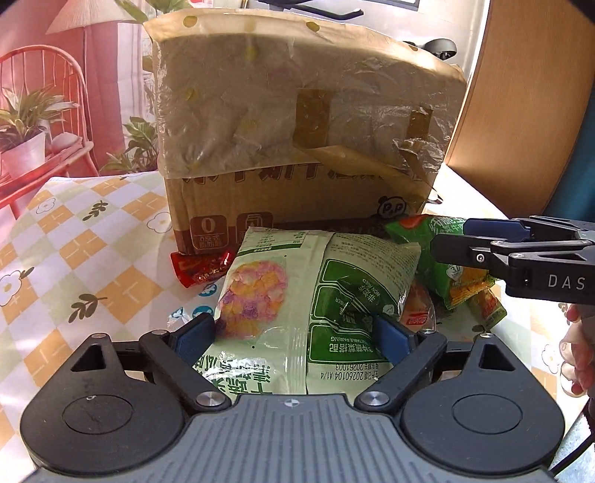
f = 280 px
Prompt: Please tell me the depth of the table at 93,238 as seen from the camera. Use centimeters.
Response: 28 centimeters

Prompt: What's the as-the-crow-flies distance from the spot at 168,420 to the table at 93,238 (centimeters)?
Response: 32 centimeters

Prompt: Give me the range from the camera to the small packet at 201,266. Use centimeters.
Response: 27 centimeters

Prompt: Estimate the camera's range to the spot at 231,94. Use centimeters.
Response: 18 centimeters

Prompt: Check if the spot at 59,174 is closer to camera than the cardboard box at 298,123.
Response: no

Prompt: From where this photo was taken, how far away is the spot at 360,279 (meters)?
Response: 0.14 meters

